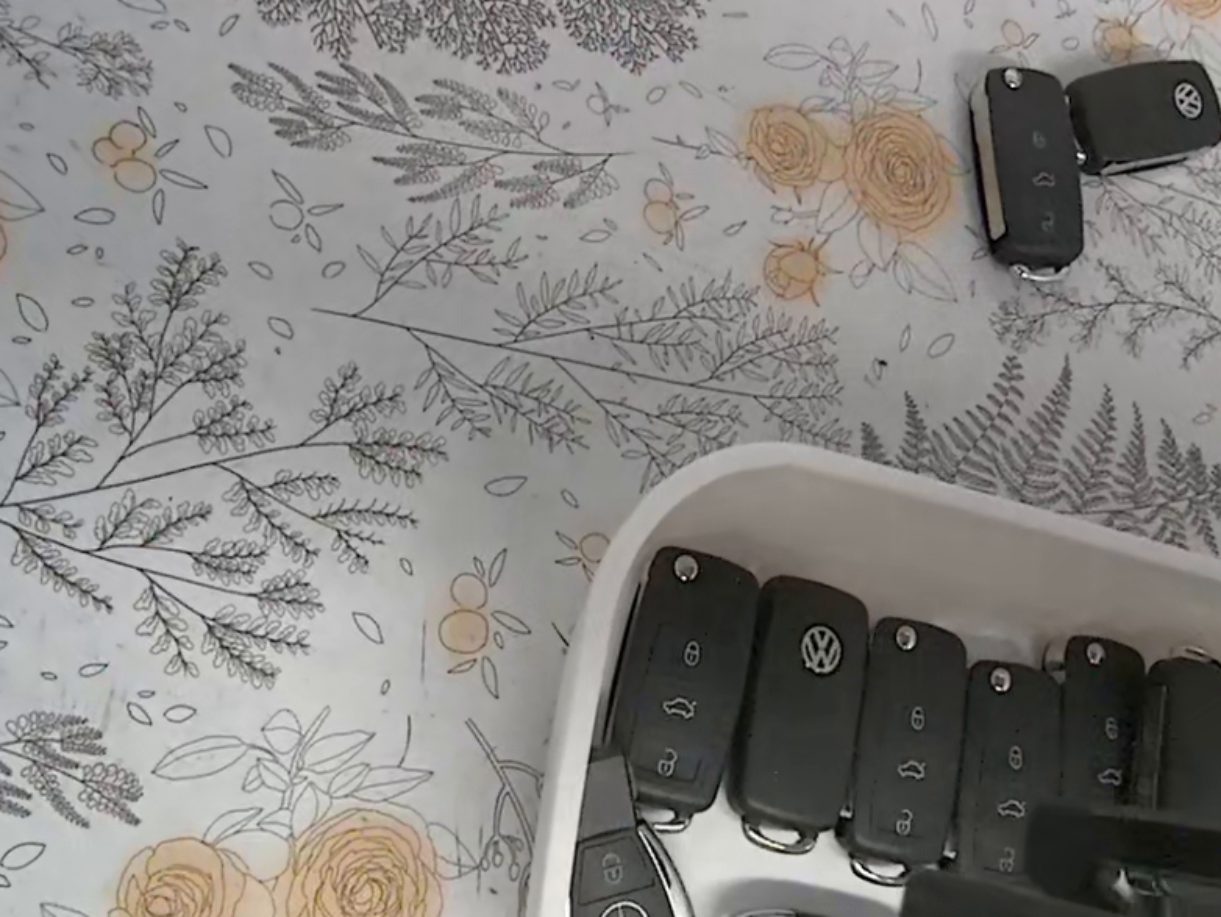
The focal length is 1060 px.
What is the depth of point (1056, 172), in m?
0.352
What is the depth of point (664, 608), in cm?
28.0
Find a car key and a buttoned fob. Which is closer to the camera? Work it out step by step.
Car key: at (812, 661), depth ≈ 29.2 cm
Buttoned fob: at (625, 895), depth ≈ 26.2 cm
Compare the depths: 26.2 < 29.2
Closer: buttoned fob
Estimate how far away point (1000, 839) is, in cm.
30.3
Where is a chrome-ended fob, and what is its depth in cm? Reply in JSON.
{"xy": [676, 694], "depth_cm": 27.6}
